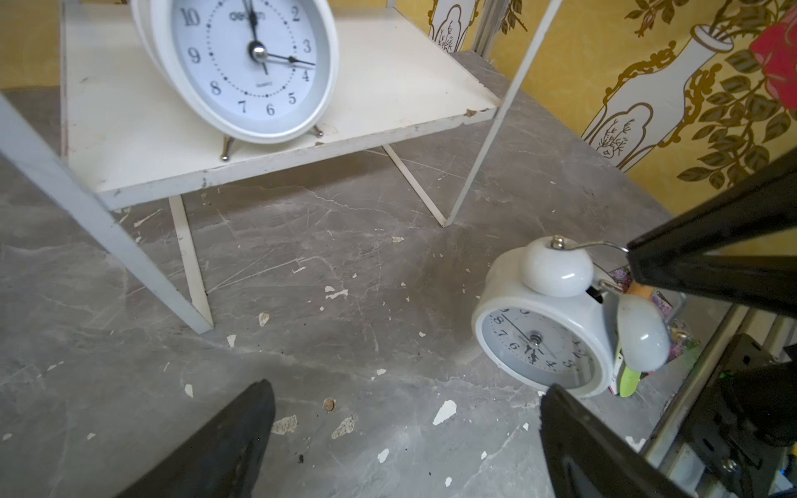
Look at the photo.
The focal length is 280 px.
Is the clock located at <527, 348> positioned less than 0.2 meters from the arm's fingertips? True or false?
true
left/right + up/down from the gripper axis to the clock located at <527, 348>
right 0.086 meters; down 0.058 meters
